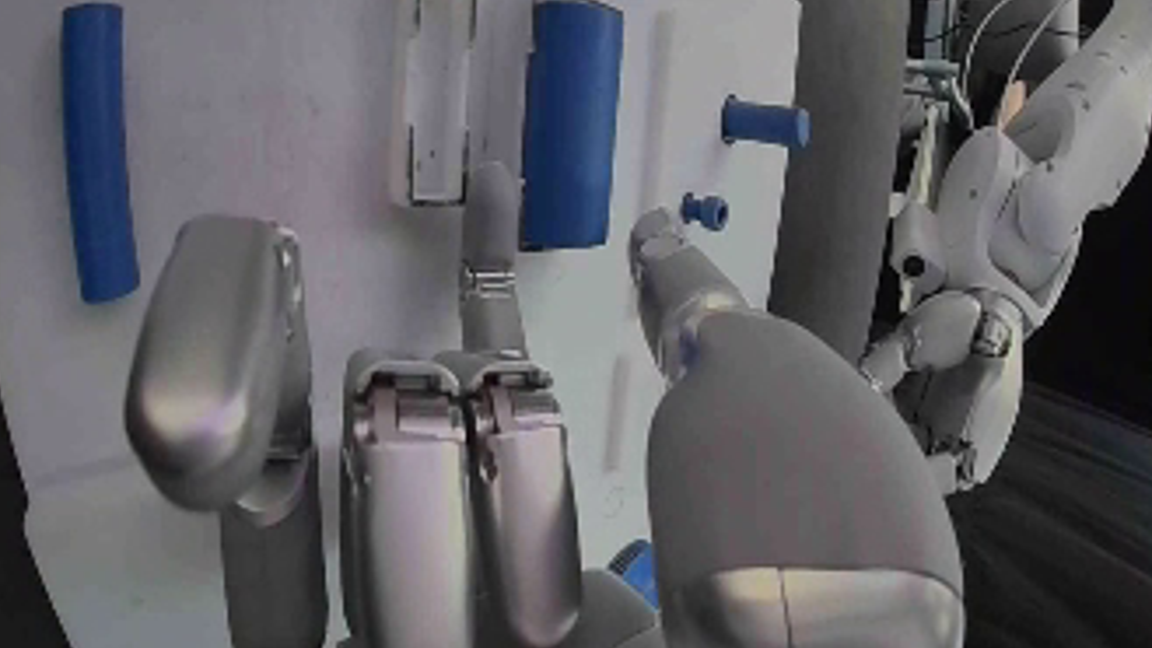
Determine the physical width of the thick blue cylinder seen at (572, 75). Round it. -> ~0.03 m
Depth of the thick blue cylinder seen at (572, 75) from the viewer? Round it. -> ~0.13 m
